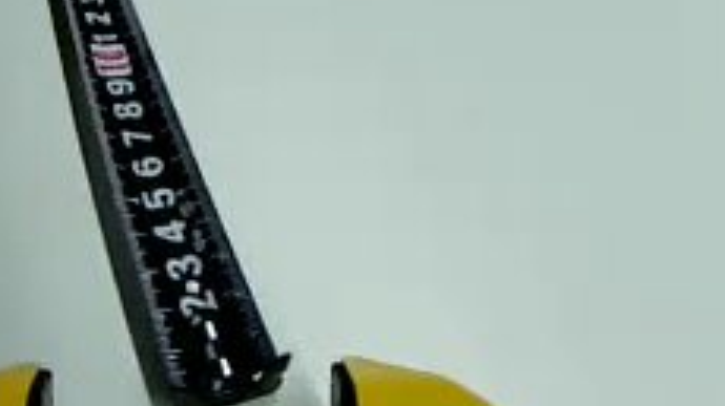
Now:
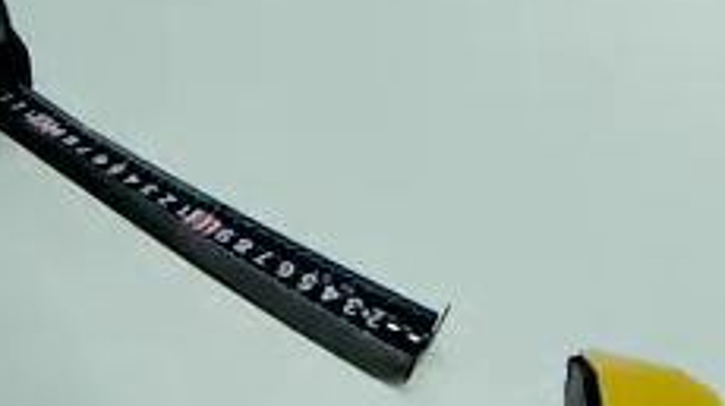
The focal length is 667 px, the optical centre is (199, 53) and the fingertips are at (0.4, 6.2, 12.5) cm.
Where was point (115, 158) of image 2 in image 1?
out of view
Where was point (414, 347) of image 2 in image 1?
[220, 388]
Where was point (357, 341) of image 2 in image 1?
[149, 316]
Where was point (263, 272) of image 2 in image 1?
[116, 156]
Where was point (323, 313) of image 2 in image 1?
[137, 256]
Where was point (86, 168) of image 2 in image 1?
out of view
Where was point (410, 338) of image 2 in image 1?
[219, 367]
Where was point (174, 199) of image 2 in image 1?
[107, 21]
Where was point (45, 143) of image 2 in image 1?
out of view
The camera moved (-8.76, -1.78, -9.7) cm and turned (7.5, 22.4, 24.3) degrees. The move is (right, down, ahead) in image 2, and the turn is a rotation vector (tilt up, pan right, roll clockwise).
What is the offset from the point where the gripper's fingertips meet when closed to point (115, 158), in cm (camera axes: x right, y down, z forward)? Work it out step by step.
Same point in image 1: out of view, so can't triangulate
Estimated depth ≈ 29.6 cm
Right of the camera = (x - centre x) * depth / focal length = (115 - 199) * 29.6 / 667 = -3.7 cm
Down from the camera = (y - centre y) * depth / focal length = (158 - 53) * 29.6 / 667 = 4.7 cm
From the fingertips = (right, down, depth) - fingertips = (-3.7, 4.7, 29.6) - (0.4, 6.2, 12.5) = (-4.1, -1.5, 17.1) cm
Between the fingers? no
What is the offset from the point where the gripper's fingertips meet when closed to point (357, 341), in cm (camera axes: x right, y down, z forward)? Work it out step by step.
Same point in image 1: (149, 316)
Lens distortion: significant, but it mostly cancels in the depth
Corrected for the turn = (149, 316) rotated by (-7.5, -22.4, -24.3) degrees = (17, 504)
Disparity in x = 17 - 357 = -340 px
Pixels from centre = 17 - 199 = -182 px
Depth = (focal length * move right - pixels from centre * move ahead) / disparity = (667 * (-8.76) - (-182) * (-9.7)) / (-340) = (-5842.92 - 1765.4) / (-340) = -7608.32 / (-340) = 22.4 cm
Right of the camera ≈ 5.8 cm
Down from the camera ≈ 10.6 cm
From the fingertips = (right, down, depth) - fingertips = (5.8, 10.6, 22.4) - (0.4, 6.2, 12.5) = (5.4, 4.4, 9.9) cm
Between the fingers? no
